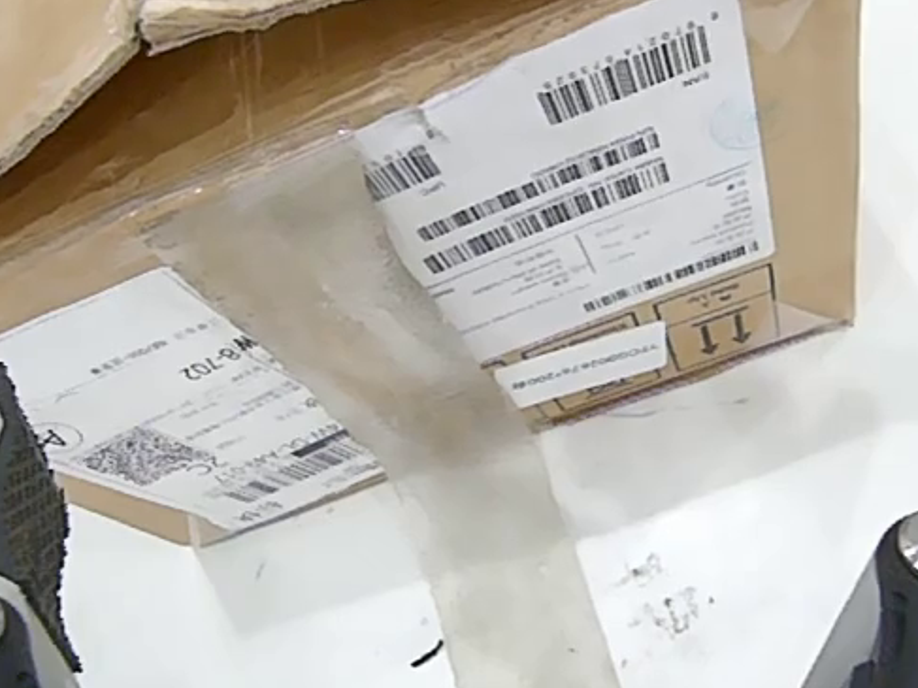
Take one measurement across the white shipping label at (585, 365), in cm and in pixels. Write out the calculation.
Physical size ≈ 4.8 cm
Opposite edges: (503, 389), (666, 342)
Size in pixels = √((666 - 503)² + (389 - 342)²) = 170 px
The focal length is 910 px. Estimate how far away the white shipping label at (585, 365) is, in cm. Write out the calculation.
Depth = focal length × physical size / size in pixels = 910 × 4.8 / 170 = 25.7 cm
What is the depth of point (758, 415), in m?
0.269
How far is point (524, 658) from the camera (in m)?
0.257
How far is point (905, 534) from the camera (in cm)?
8.1
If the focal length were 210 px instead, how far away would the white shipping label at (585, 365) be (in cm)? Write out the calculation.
Depth = focal length × physical size / size in pixels = 210 × 4.8 / 170 = 5.9 cm
